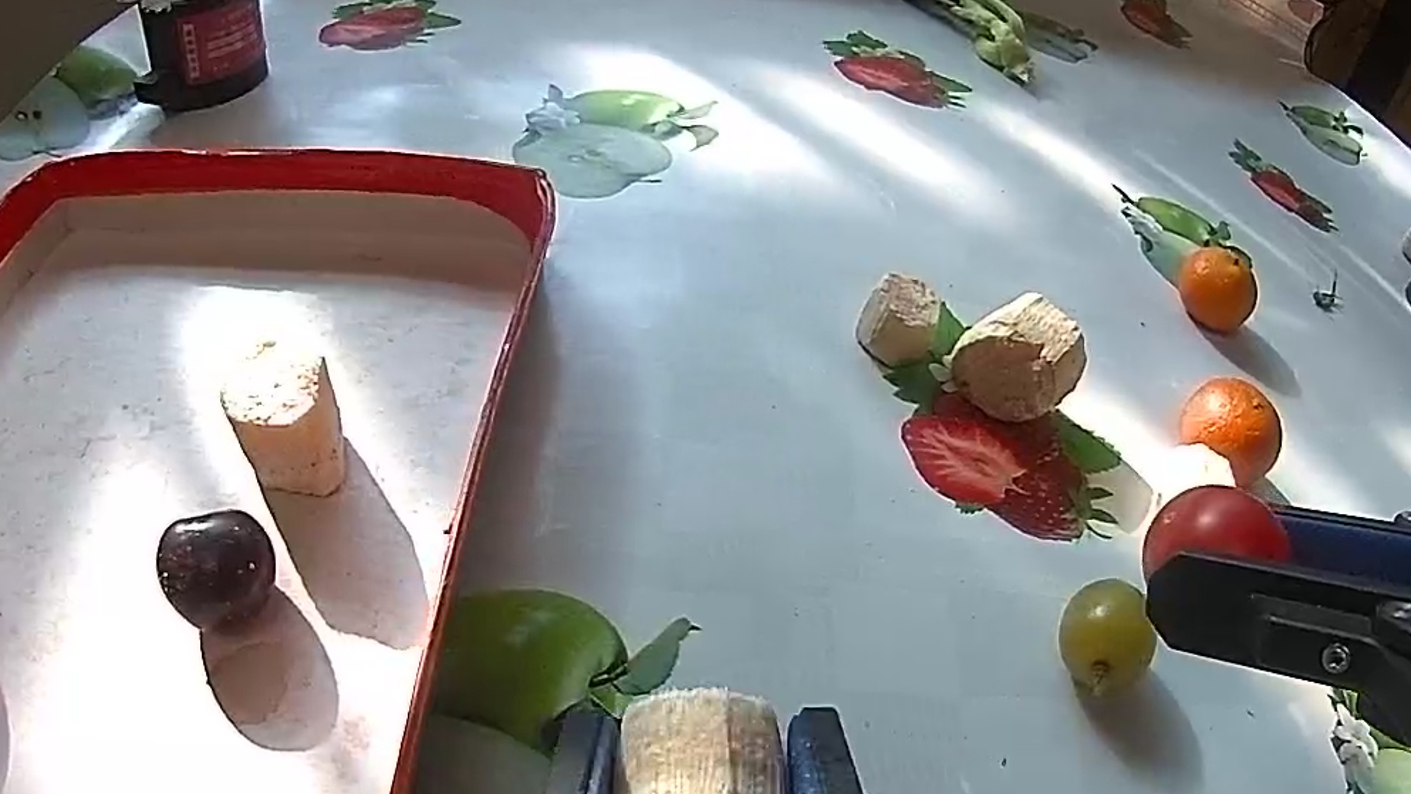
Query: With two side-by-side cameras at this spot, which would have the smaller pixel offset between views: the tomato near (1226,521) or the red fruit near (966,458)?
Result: The red fruit
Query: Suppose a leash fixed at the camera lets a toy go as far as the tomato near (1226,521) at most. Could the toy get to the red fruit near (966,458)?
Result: No
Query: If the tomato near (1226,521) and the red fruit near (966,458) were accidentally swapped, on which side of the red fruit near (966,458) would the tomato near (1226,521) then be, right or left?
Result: Left
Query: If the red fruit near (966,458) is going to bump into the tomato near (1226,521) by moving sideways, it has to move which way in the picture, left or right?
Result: Right
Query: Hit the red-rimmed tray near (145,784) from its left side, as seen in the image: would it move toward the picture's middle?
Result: Yes
